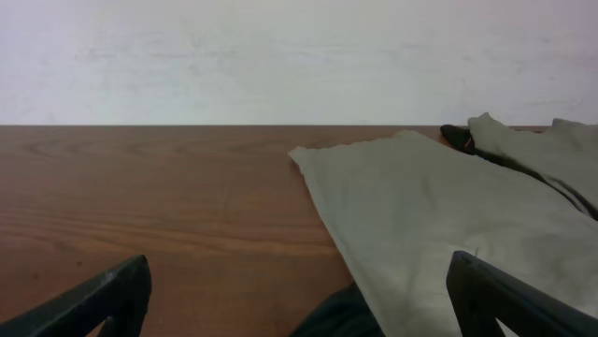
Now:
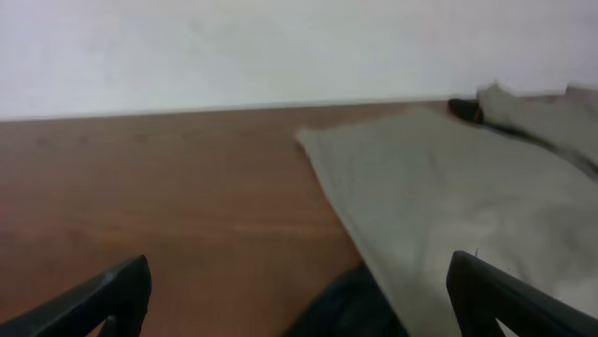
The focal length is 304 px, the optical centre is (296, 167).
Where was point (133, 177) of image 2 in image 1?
[125, 187]
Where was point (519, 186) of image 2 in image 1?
[508, 214]
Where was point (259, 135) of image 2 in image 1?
[255, 151]
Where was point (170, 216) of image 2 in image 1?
[161, 229]
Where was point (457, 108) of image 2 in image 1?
[449, 134]
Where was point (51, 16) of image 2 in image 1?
[56, 24]
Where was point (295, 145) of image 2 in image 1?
[290, 163]
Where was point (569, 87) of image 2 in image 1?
[555, 120]
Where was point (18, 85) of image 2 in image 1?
[15, 89]
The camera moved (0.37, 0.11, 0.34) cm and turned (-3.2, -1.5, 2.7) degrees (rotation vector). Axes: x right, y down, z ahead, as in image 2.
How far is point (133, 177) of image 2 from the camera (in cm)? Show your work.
Match in image 1: (125, 187)
Lens distortion: small
With the camera's turn undone = (125, 187) rotated by (3.2, 1.5, -2.7) degrees = (136, 178)
Shift in x = 136 - 133 = 3 px, too small to triangulate
Depth by eye ≈ 43.7 cm
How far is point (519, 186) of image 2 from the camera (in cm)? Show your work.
Match in image 1: (508, 214)
Lens distortion: small
With the camera's turn undone = (508, 214) rotated by (3.2, 1.5, -2.7) degrees = (520, 187)
Shift in x = 520 - 519 = 1 px, too small to triangulate
Depth by eye ≈ 34.7 cm
